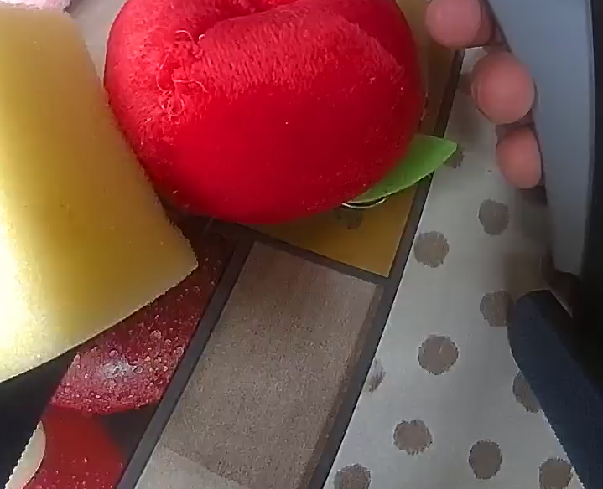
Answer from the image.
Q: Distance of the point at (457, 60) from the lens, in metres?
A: roughly 0.143 m
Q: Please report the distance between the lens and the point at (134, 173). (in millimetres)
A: roughly 92 mm
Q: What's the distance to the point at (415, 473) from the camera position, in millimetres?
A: roughly 100 mm
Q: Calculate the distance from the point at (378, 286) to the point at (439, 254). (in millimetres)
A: roughly 17 mm
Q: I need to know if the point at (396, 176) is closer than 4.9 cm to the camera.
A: nope
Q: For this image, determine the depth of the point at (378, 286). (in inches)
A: roughly 4.6 in
